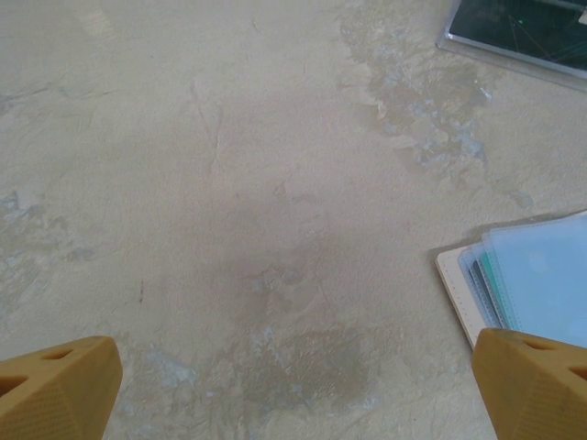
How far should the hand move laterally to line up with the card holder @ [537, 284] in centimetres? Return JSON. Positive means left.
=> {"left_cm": -13.1}
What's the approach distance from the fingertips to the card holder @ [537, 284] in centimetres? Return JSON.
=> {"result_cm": 8.6}
